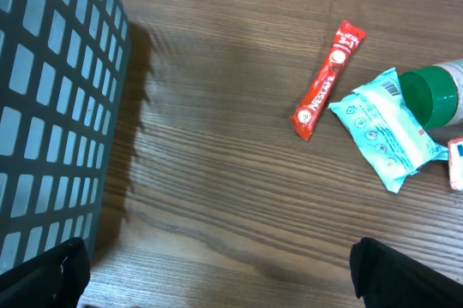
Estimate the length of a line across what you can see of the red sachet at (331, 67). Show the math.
True span ≈ 15.1 cm
Edge pixels: (297, 132), (354, 26)
Span in the image = √((354 - 297)² + (132 - 26)²) = 120 px
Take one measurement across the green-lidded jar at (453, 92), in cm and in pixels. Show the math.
True span ≈ 6.1 cm
Edge pixels: (447, 63), (459, 122)
Span in the image = √((459 - 447)² + (122 - 63)²) = 60 px
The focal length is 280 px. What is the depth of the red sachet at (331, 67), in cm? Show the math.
Depth = focal length × true span / span in the image = 280 × 15.1 / 120 = 35.2 cm
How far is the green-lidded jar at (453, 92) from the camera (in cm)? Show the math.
Depth = focal length × true span / span in the image = 280 × 6.1 / 60 = 28.5 cm
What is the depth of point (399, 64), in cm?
33.9
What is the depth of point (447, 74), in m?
0.268
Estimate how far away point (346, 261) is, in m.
0.314
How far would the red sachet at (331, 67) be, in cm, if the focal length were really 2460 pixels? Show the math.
Depth = focal length × true span / span in the image = 2460 × 15.1 / 120 = 309.6 cm
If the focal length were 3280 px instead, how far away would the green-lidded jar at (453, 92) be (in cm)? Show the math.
Depth = focal length × true span / span in the image = 3280 × 6.1 / 60 = 333.5 cm
